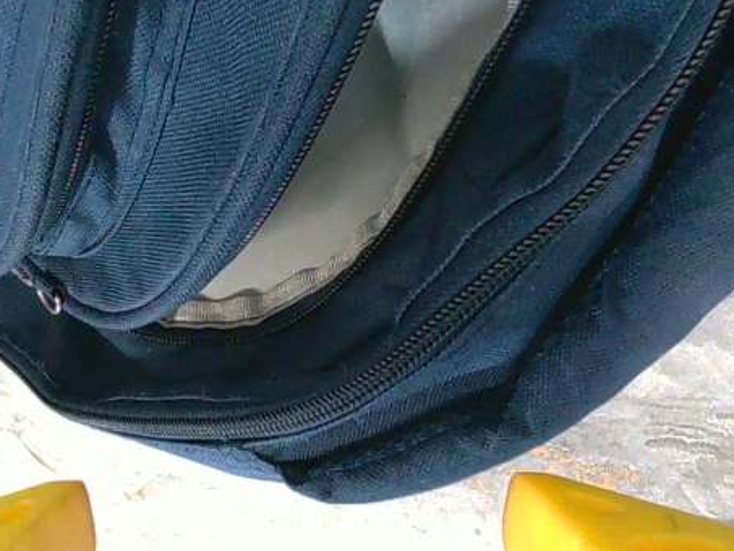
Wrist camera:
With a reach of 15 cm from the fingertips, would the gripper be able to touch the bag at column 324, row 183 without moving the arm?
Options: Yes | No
Yes
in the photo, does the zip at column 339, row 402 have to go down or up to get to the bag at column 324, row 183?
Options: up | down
up
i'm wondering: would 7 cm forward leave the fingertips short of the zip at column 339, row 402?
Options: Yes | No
No
